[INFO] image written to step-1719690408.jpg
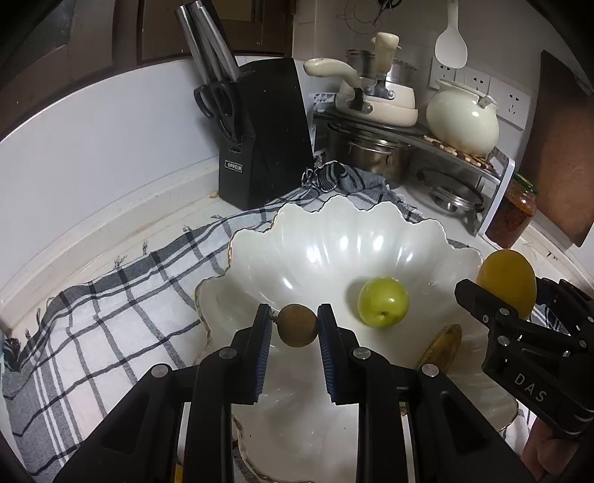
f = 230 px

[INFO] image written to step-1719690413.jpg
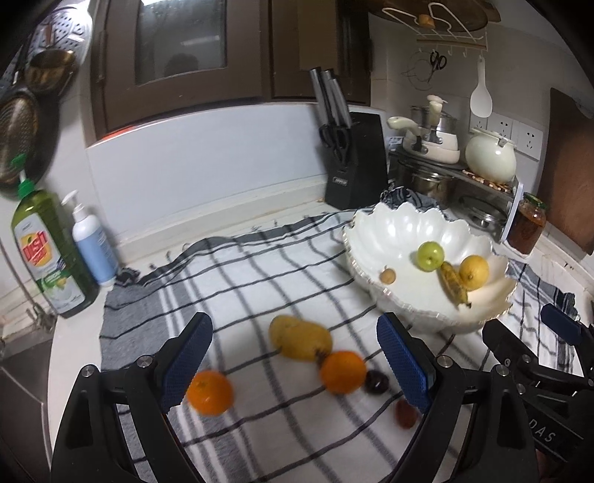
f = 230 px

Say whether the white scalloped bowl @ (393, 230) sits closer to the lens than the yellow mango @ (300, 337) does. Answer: No.
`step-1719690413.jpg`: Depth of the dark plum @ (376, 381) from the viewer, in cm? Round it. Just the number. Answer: 19
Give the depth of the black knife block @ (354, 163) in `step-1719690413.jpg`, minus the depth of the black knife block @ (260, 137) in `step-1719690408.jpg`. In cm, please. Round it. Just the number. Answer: 18
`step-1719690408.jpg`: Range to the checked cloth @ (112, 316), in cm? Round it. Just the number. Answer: 19
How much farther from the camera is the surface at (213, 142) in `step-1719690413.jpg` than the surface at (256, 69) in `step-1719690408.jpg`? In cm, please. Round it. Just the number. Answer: 17
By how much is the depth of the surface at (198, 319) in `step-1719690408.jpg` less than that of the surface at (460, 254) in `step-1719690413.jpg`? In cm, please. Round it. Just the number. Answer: 13
